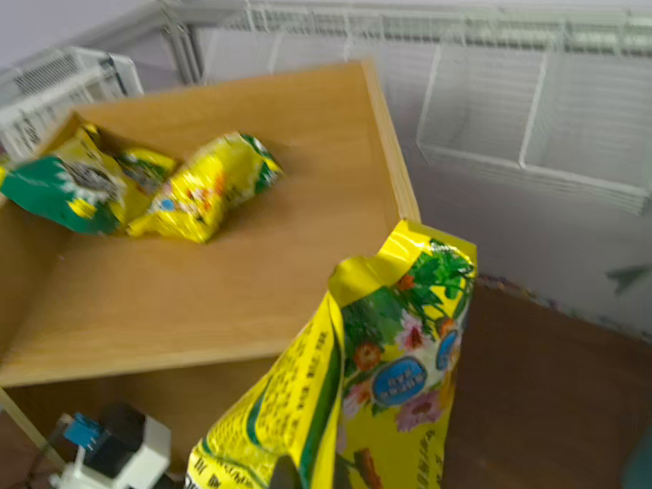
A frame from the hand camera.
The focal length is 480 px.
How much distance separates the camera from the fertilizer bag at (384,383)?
about 11.9 cm
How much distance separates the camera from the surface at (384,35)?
about 64.4 cm
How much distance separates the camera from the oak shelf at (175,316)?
about 37.5 cm
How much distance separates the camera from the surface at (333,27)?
about 68.1 cm
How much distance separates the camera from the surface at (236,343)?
about 35.1 cm
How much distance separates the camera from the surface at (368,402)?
about 11.6 cm
